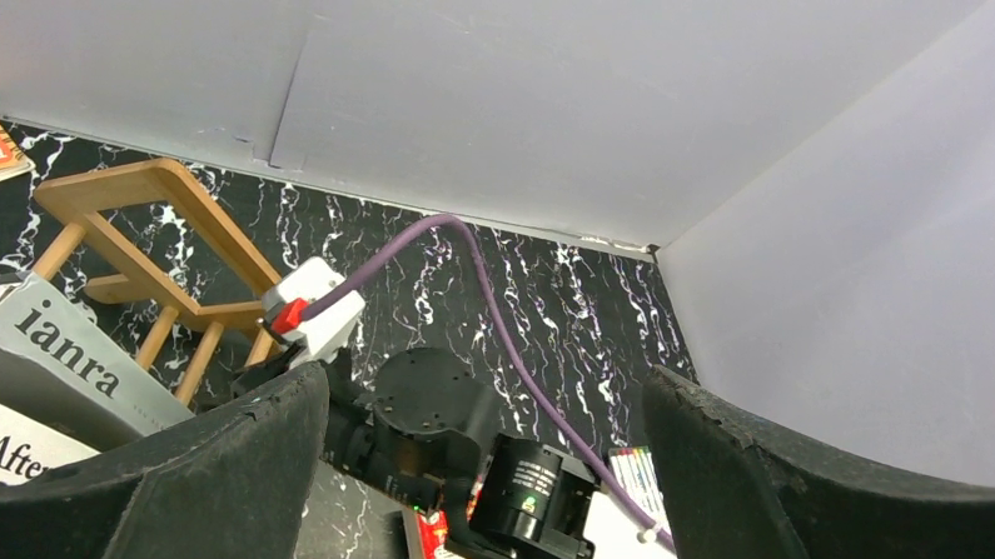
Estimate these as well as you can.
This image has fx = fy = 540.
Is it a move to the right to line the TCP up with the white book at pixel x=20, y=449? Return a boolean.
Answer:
false
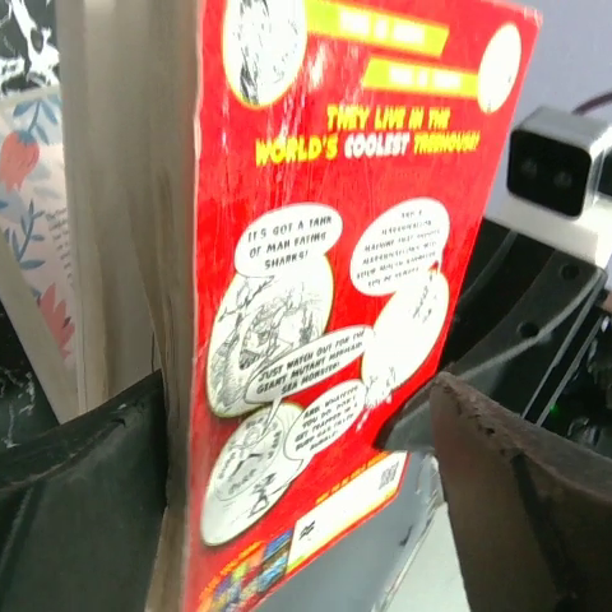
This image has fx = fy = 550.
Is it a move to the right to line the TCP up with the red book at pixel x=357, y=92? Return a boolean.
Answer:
true
